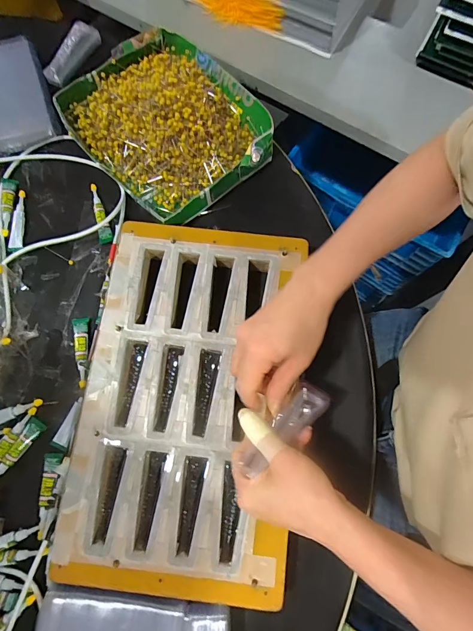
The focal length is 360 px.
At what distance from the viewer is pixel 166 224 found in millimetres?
438

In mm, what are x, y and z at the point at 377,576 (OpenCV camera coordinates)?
(100, 185, 257)

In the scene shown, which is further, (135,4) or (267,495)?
(135,4)

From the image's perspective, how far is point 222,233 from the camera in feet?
1.406

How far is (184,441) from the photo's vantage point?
1.223 feet

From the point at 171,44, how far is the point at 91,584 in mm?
653

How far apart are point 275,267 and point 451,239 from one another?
1.428 ft

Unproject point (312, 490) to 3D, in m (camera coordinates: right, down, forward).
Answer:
(0.059, 0.135, 0.280)

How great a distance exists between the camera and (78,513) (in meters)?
0.357

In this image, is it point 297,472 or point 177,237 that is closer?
point 297,472

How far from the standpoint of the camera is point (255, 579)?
0.341 metres

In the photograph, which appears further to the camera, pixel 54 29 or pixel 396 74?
pixel 54 29

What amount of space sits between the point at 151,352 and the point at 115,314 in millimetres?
61

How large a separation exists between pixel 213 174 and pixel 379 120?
24.6 centimetres

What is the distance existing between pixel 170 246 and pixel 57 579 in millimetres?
354

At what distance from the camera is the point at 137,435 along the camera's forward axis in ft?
1.227

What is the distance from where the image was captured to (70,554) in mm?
349

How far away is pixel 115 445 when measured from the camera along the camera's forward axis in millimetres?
370

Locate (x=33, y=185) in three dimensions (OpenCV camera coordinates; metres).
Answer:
(-0.276, -0.178, 0.494)

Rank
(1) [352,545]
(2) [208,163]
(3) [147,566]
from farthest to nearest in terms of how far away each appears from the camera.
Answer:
(2) [208,163], (3) [147,566], (1) [352,545]

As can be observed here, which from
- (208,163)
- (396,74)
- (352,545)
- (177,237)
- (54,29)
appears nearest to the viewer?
(352,545)

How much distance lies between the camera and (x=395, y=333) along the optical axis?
0.501 m

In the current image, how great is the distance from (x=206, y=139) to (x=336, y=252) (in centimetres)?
26.3
